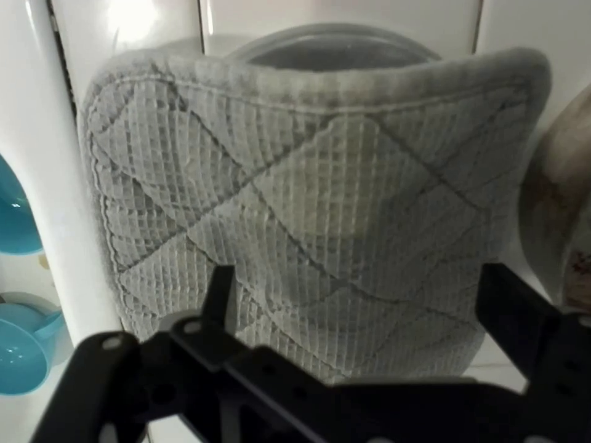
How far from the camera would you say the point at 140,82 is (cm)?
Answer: 13.7cm.
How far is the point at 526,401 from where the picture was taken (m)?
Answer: 0.080m.
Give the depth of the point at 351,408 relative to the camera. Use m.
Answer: 0.078m.
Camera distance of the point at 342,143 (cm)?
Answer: 11.7cm.
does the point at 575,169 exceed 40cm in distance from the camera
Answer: No.
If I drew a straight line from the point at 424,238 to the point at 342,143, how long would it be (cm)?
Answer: 5.8cm.
